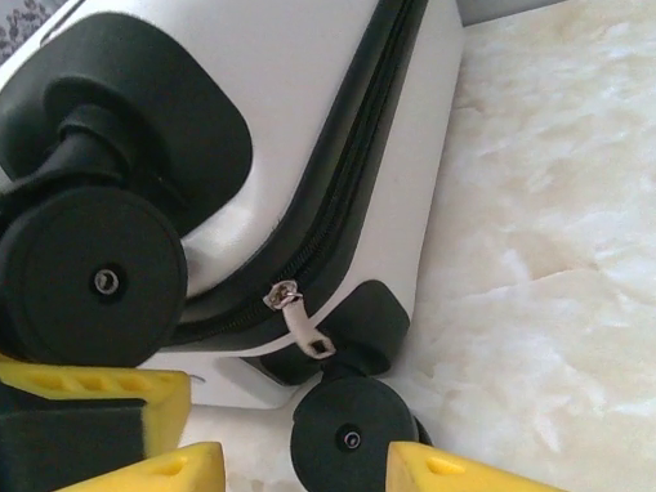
Prompt: Kindly provide the distance between point (468, 241) and the wheel located at (348, 438).
Response: approximately 0.152 metres

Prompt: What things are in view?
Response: A white and black suitcase with wheels and a zipper, a pale marbled surface, and yellow gripper parts are in view.

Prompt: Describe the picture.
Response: A close-up shows the wheeled end of a white suitcase with black trim lying on a cream marbled surface, with yellow gripper parts at the bottom edge.

Prompt: Depth estimate for point (355, 433), please.
Response: approximately 0.209 metres

Prompt: How far into the scene is point (324, 61), counting from the camera?
Response: approximately 0.232 metres

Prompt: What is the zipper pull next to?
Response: A black suitcase wheel

